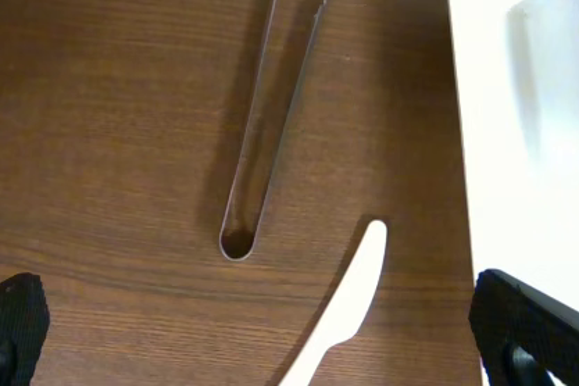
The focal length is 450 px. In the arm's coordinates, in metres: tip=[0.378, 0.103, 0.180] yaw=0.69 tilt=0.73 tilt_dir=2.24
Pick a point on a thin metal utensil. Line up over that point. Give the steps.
Thin metal utensil: at (243, 252)
Where the gripper would land: (252, 275)
Offset right in the image: about -0.006 m
Offset up in the image: about 0.014 m
Image right, in the arm's axes = (cos(yaw), sin(yaw)) = (cos(0.69), sin(0.69)) = (0.771, 0.637)
Image up, in the arm's axes = (-sin(yaw), cos(yaw)) = (-0.637, 0.771)
Move = offset right * image right + offset up * image up = -0.006 * (0.771, 0.637) + 0.014 * (-0.637, 0.771) = (-0.014, 0.007) m
Goal = tip + move = (0.378, 0.103) + (-0.014, 0.007) = (0.364, 0.110) m
Length of the move = sqrt((-0.014)^2 + 0.007^2) = 0.016 m
Lined up already (within 0.02 m)? 0.016 < 0.02, so yes
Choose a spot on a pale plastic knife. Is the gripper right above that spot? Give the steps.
Pale plastic knife: at (342, 317)
Where the gripper would land: (252, 275)
Offset right in the image: about 0.055 m
Offset up in the image: about -0.025 m
Image right, in the arm's axes = (cos(yaw), sin(yaw)) = (cos(0.69), sin(0.69)) = (0.771, 0.637)
Image up, in the arm's axes = (-sin(yaw), cos(yaw)) = (-0.637, 0.771)
Move = offset right * image right + offset up * image up = 0.055 * (0.771, 0.637) + (-0.025) * (-0.637, 0.771) = (0.058, 0.016) m
Goal = tip + move = (0.378, 0.103) + (0.058, 0.016) = (0.436, 0.119) m
Length of the move = sqrt(0.058^2 + 0.016^2) = 0.060 m
Lined up (within 0.02 m)? 0.060 >= 0.02, so no
